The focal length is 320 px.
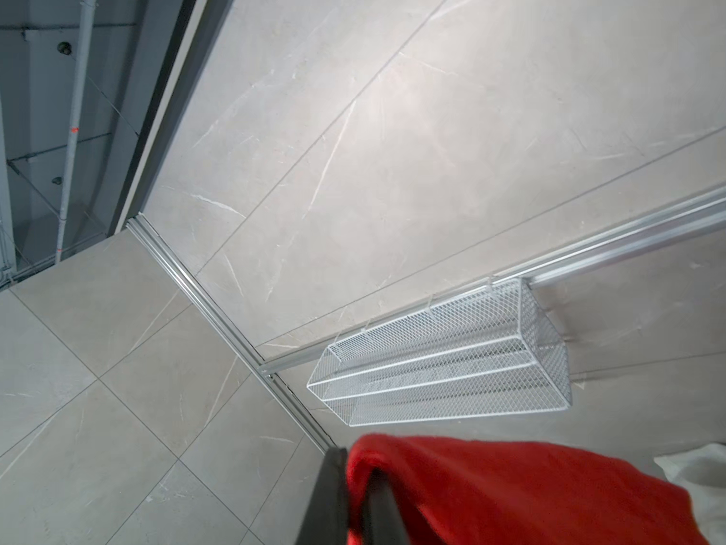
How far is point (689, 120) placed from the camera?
0.322 m

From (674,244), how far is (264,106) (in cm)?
56.5

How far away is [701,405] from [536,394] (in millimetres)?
229

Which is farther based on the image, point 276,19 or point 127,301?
point 127,301

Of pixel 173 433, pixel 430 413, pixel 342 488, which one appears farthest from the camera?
pixel 173 433

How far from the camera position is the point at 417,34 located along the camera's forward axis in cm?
37.7

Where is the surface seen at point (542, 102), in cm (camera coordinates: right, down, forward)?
(19.4, -17.2, 36.0)

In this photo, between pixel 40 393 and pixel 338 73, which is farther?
pixel 40 393

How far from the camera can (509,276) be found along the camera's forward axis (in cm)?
45.4

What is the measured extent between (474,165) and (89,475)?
0.903 metres

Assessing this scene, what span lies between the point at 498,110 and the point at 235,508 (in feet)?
3.176

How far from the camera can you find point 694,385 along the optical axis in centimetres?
44.5

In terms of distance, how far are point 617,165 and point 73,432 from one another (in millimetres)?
1011

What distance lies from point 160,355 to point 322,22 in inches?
30.47

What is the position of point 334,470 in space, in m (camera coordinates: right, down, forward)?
(-0.007, 0.047, 0.081)

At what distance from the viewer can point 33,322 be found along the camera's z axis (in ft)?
2.153

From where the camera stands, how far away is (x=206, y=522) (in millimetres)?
746

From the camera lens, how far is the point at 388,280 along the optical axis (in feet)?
1.908

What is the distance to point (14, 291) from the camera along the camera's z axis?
0.654 metres

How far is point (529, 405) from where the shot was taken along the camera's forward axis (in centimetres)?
43.7

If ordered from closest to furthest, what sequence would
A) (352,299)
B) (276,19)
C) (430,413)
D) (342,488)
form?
(342,488)
(276,19)
(430,413)
(352,299)

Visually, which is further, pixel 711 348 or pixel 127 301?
pixel 127 301

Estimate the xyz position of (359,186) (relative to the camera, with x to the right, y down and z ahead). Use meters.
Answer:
(-0.007, -0.125, 0.506)
